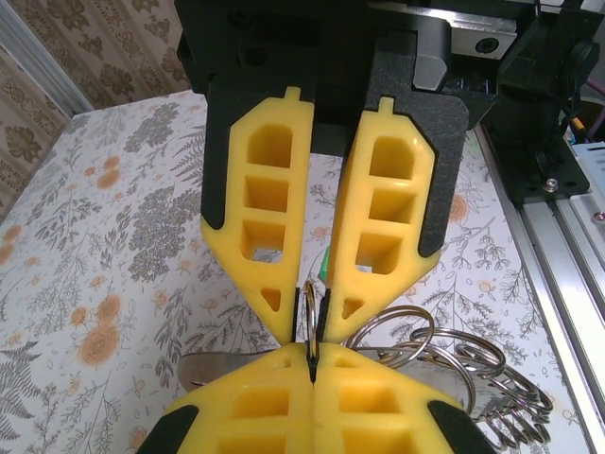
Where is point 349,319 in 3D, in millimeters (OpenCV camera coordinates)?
(11, 23, 93)

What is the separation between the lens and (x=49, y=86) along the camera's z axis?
2.368 feet

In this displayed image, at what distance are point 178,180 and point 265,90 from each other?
473mm

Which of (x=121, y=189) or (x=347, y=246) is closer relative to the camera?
(x=347, y=246)

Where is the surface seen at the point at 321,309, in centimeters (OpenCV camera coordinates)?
(0.4, 2.2, 9.7)

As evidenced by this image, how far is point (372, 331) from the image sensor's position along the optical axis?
330 millimetres

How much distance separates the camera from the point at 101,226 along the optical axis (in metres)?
0.508

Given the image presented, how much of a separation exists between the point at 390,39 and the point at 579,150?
1.341 feet

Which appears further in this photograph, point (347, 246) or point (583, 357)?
point (583, 357)

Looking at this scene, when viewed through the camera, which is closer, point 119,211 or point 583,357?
point 583,357

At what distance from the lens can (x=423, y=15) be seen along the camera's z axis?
0.312 ft

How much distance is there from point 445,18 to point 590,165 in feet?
1.252

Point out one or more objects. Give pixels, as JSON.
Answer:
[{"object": "metal rings", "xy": [473, 355]}]

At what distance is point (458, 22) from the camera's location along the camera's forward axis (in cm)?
9.8

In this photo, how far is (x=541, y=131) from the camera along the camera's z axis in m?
0.380

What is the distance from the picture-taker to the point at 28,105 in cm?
69.0

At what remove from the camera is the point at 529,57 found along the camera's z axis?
0.314 m

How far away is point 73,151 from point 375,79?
715mm
